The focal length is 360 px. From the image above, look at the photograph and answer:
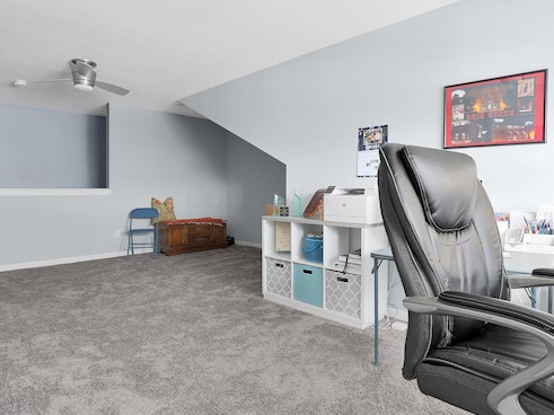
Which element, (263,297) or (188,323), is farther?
(263,297)

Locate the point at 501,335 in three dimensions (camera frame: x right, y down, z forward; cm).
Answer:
(75, 43, 128)

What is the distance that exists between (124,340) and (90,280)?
1.91m

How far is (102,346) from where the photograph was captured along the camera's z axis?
2.36 metres

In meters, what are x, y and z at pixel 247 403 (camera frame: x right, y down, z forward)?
(-0.15, 0.94, 1.77)

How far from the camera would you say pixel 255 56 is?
3621 millimetres

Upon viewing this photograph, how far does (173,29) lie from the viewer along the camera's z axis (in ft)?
9.78

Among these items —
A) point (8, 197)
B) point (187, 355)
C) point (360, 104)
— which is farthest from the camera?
point (8, 197)

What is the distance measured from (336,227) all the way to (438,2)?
179cm

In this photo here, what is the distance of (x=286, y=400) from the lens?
1.80 m

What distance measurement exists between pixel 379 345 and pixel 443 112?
5.61ft

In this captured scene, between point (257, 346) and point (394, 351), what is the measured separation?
87cm

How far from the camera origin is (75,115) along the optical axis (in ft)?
19.4

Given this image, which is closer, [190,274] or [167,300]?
[167,300]

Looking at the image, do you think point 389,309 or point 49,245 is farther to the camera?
point 49,245

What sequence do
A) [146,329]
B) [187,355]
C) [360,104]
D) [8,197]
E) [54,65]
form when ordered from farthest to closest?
[8,197], [54,65], [360,104], [146,329], [187,355]

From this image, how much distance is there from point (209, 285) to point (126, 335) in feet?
4.44

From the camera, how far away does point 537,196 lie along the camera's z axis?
2.37m

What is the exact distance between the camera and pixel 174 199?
6.24 meters

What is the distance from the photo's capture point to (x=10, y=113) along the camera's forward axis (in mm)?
5271

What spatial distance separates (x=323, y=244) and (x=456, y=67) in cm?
162

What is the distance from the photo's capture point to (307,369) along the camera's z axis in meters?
2.11

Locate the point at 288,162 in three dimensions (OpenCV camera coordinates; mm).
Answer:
(111, -468, 3787)
